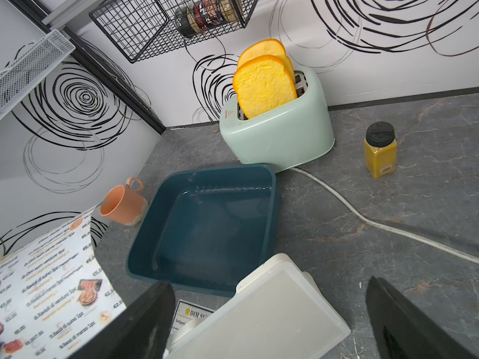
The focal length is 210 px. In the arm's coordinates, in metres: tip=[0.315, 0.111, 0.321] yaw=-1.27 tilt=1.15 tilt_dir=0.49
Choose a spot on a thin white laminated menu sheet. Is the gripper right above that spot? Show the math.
Thin white laminated menu sheet: at (45, 298)
Going straight down, the gripper lands at: (345, 327)
Error right in the image: about -0.220 m
Error up in the image: about 0.007 m
Image right, in the arm's axes = (cos(yaw), sin(yaw)) = (cos(-1.27), sin(-1.27)) = (0.296, -0.955)
Image up, in the arm's axes = (-sin(yaw), cos(yaw)) = (0.955, 0.296)
Move = error right * image right + error up * image up = -0.220 * (0.296, -0.955) + 0.007 * (0.955, 0.296) = (-0.058, 0.212) m
Goal = tip + move = (0.315, 0.111) + (-0.058, 0.212) = (0.257, 0.323) m
Distance to move = sqrt((-0.058)^2 + 0.212^2) = 0.220 m
Lined up (within 0.02 m)? 0.220 >= 0.02, so no
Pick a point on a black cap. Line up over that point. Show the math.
Black cap: at (380, 132)
Going straight down, the gripper lands at: (345, 327)
Error right in the image: about 0.113 m
Error up in the image: about 0.243 m
Image right, in the arm's axes = (cos(yaw), sin(yaw)) = (cos(-1.27), sin(-1.27)) = (0.296, -0.955)
Image up, in the arm's axes = (-sin(yaw), cos(yaw)) = (0.955, 0.296)
Move = error right * image right + error up * image up = 0.113 * (0.296, -0.955) + 0.243 * (0.955, 0.296) = (0.266, -0.036) m
Goal = tip + move = (0.315, 0.111) + (0.266, -0.036) = (0.581, 0.075) m
Distance to move = sqrt(0.266^2 + (-0.036)^2) = 0.268 m
Lined up before moving (within 0.02 m)? 0.268 >= 0.02, so no
